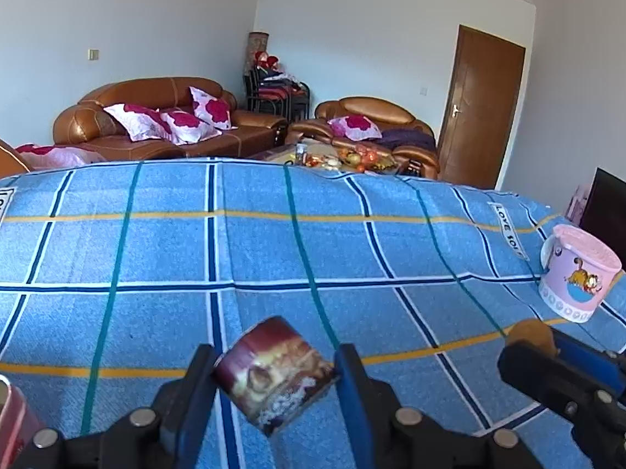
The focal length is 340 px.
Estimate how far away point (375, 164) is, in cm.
190.5
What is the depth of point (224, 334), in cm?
21.7
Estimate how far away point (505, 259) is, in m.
0.343
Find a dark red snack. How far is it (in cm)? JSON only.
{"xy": [272, 372], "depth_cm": 9.7}
